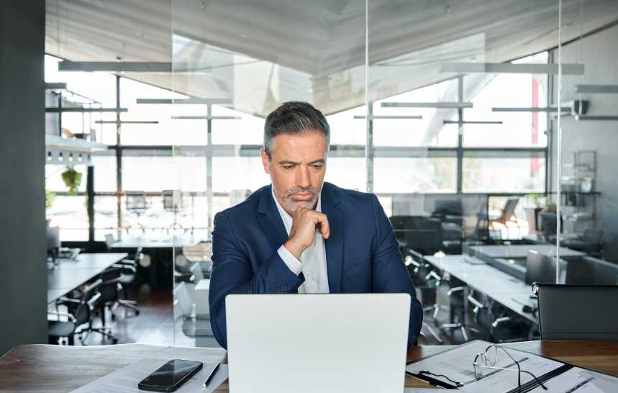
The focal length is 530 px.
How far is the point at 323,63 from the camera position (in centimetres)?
387

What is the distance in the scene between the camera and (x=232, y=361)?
113 centimetres

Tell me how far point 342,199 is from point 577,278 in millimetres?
2823

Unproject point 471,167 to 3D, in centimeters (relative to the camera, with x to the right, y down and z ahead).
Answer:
(122, -22, 399)

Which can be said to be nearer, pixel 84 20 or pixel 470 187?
pixel 470 187

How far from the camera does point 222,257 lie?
71.4 inches

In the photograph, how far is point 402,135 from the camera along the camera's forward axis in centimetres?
395

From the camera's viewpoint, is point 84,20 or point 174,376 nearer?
point 174,376

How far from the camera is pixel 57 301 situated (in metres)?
5.56

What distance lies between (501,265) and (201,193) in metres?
2.33

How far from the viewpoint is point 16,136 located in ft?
12.9

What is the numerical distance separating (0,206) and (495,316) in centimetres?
380

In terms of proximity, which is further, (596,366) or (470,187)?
(470,187)

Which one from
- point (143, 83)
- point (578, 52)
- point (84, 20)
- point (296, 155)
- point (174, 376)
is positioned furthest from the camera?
point (143, 83)

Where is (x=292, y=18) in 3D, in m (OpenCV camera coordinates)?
(-0.12, -1.29, 3.81)

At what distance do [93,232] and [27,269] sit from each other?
19.3 ft

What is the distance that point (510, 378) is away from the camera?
4.49 ft

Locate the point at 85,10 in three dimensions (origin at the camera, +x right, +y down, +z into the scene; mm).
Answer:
(-3064, -2547, 7094)

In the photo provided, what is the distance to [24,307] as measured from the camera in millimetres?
4033

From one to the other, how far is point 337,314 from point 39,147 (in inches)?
144

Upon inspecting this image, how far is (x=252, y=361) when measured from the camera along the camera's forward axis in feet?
3.74

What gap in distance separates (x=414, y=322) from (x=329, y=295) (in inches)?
27.0

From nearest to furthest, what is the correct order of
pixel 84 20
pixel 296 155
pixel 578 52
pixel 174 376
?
pixel 174 376, pixel 296 155, pixel 578 52, pixel 84 20
